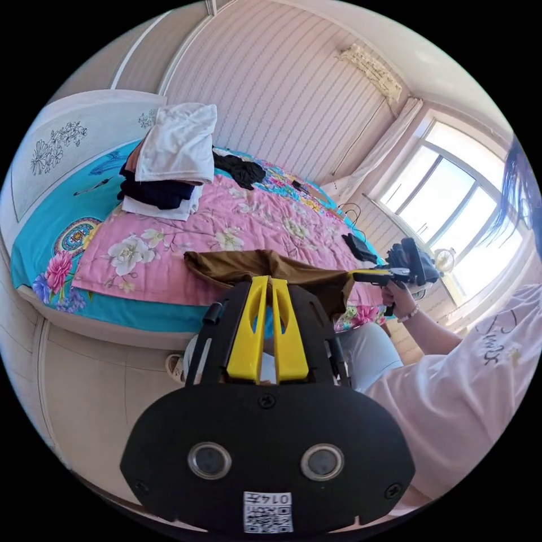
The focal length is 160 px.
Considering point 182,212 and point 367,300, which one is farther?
point 367,300

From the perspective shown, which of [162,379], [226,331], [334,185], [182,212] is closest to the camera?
[226,331]

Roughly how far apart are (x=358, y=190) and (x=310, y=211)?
163.2cm

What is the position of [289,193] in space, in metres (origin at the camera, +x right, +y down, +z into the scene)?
(0.123, -0.678, 1.194)

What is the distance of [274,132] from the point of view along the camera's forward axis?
57.87 inches

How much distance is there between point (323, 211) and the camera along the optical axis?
4.422 feet

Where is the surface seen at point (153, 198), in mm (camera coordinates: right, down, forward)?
(-367, -237, 367)

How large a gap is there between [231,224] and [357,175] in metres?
2.26

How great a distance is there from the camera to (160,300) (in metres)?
0.32

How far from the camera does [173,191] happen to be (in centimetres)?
38.7

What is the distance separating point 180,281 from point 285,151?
2.15 m

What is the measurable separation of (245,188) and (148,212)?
591mm

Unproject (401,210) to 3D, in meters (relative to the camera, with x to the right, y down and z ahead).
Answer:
(1.792, -0.926, 1.709)

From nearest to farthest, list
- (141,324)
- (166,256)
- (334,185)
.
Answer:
(141,324)
(166,256)
(334,185)

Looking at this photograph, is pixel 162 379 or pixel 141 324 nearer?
pixel 141 324

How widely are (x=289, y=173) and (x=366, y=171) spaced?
111.8cm

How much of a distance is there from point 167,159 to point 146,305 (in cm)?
38.4

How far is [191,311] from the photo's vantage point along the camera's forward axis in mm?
353

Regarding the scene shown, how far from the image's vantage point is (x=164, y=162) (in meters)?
0.30

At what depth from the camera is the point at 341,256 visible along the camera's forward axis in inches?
33.73

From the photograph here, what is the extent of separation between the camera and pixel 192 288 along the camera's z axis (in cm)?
36.6

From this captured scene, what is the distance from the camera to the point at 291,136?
153.3 centimetres
